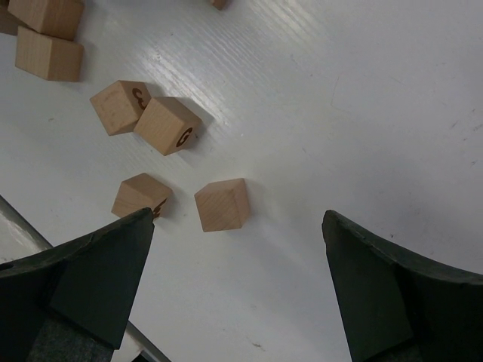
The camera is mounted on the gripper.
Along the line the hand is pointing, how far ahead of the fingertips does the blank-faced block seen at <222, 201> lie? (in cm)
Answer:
roughly 3.9 cm
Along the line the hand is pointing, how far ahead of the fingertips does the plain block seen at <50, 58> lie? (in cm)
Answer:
roughly 11.8 cm
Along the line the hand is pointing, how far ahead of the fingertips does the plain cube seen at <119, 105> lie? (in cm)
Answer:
roughly 8.9 cm
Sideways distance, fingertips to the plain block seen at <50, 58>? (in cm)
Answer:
left: 13.6 cm
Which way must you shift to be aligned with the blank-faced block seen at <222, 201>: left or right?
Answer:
left
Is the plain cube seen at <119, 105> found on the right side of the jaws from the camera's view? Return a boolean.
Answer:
false
